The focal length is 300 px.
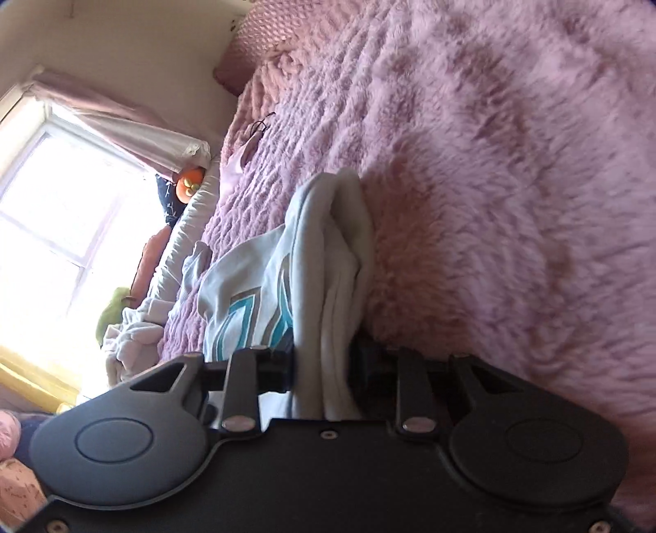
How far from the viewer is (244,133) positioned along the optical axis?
132.5 centimetres

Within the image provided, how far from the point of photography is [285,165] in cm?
47.6

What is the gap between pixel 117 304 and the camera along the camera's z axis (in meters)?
1.31

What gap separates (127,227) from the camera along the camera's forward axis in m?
1.85

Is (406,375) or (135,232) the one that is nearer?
(406,375)

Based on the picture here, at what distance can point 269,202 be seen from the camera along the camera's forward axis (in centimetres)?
44.0

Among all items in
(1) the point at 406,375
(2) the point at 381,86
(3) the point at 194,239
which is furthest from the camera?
(3) the point at 194,239

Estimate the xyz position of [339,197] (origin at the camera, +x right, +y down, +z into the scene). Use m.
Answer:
(0.005, -0.031, 0.138)

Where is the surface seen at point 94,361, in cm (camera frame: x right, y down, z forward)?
(-144.9, 59.9, 139.6)

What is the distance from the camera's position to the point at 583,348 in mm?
63

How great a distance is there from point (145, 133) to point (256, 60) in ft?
2.72

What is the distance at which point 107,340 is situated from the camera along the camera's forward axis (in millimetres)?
1130

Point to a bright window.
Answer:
[61, 205]

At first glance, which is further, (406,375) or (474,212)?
(474,212)

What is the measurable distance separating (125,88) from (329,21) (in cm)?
125.4

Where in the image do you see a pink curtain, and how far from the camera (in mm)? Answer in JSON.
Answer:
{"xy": [122, 123], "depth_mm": 1258}

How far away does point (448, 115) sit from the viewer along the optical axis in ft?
0.52

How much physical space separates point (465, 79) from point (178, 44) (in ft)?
8.08

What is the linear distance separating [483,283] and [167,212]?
6.267 ft

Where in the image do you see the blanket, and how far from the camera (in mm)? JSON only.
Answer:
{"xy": [512, 185], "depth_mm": 106}
